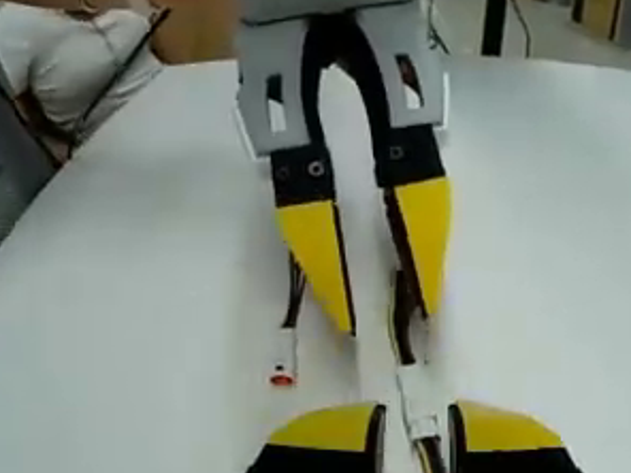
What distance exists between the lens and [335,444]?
0.09 metres

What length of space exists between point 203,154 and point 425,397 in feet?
0.84

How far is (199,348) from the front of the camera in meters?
0.19

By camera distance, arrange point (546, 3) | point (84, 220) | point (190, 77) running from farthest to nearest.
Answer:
point (546, 3) → point (190, 77) → point (84, 220)

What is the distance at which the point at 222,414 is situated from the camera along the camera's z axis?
16.7 centimetres

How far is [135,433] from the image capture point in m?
0.16

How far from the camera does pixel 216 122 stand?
392mm

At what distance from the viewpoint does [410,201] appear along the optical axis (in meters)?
0.16

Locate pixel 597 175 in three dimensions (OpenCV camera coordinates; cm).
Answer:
(20.7, -4.3, 28.0)

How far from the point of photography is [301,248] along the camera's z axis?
0.16m

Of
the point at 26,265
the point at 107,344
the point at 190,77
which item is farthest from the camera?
the point at 190,77

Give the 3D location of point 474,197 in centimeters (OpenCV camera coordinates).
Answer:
(10.0, -2.5, 27.0)

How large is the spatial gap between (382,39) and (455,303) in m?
0.12

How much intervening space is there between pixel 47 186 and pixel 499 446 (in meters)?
0.37

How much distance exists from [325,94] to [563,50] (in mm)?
3710

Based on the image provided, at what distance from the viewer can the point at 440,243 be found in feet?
0.51

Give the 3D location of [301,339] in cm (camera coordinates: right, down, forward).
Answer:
(-0.7, 4.6, 19.4)

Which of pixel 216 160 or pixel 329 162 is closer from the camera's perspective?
pixel 329 162

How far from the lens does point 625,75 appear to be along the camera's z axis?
1.586ft

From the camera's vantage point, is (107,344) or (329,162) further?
(107,344)

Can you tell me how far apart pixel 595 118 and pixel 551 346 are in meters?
0.30

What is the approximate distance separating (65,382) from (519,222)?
10.28 inches

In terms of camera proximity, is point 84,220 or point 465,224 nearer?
point 465,224
